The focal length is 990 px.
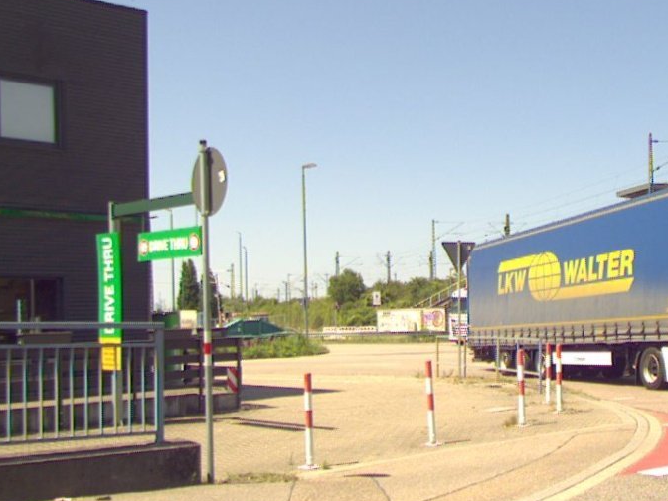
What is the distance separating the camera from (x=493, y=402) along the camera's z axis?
55.3 feet

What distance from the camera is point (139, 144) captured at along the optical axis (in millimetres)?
19461

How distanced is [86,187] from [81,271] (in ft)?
5.02

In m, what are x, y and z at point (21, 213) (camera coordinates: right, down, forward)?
(-5.41, -0.61, 17.73)

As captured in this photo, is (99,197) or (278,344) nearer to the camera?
(99,197)

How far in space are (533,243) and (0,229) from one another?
48.5 feet

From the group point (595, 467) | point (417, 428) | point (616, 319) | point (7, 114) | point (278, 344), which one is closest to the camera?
point (595, 467)

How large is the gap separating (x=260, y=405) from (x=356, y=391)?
122 inches

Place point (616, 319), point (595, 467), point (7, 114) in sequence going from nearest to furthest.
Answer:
point (595, 467) < point (7, 114) < point (616, 319)

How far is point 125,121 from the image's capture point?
762 inches

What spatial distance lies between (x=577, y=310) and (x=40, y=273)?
13.1 m

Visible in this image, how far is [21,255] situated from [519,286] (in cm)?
1494

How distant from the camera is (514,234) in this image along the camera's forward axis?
93.1 ft

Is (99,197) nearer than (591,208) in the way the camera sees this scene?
Yes

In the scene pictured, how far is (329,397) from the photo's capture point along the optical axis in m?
19.0

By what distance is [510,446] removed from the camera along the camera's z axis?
1103 cm

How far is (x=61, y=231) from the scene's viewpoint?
18.3 metres

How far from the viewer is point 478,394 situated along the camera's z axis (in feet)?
60.6

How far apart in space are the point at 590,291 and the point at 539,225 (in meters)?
3.49

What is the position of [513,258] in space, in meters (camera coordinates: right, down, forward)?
(5.29, 0.25, 28.50)

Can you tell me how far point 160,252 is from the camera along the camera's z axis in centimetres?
1438

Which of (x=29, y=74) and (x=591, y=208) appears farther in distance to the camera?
(x=591, y=208)

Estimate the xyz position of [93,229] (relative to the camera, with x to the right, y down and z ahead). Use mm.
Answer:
(-4410, -353, 18730)
